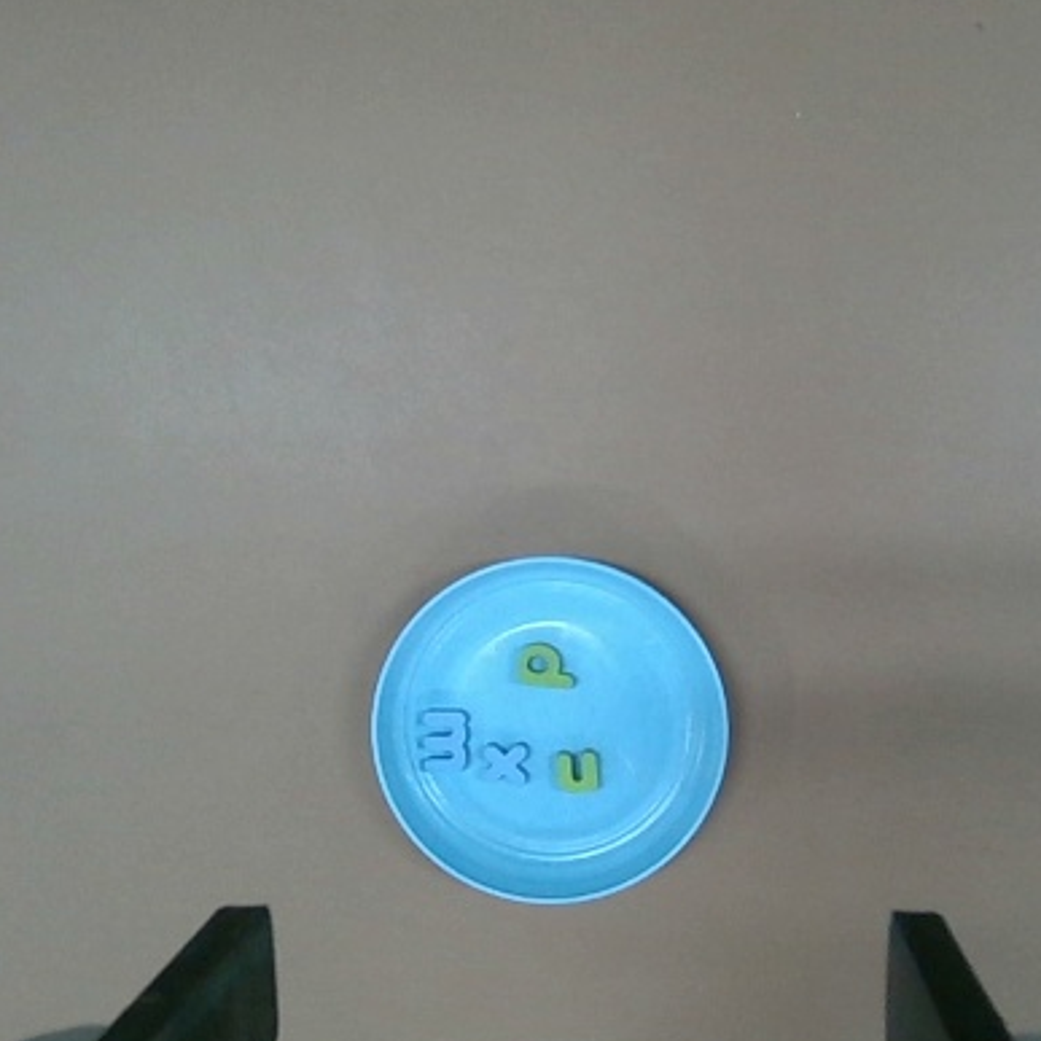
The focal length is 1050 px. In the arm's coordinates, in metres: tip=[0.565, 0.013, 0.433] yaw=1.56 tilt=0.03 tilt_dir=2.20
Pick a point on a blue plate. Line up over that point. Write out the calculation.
Blue plate: pixel (550, 700)
Going straight down, the gripper lands at: (612, 631)
Offset right in the image ~ -0.038 m
Offset up in the image ~ -0.040 m
Image right, in the arm's axes = (cos(yaw), sin(yaw)) = (cos(1.56), sin(1.56)) = (0.011, 1.000)
Image up, in the arm's axes = (-sin(yaw), cos(yaw)) = (-1.000, 0.011)
Move = offset right * image right + offset up * image up = -0.038 * (0.011, 1.000) + (-0.040) * (-1.000, 0.011) = (0.040, -0.038) m
Goal = tip + move = (0.565, 0.013) + (0.040, -0.038) = (0.605, -0.025) m
Length of the move = sqrt(0.040**2 + (-0.038)**2) = 0.055 m
Lined up already (within 0.02 m)? 0.055 >= 0.02, so no
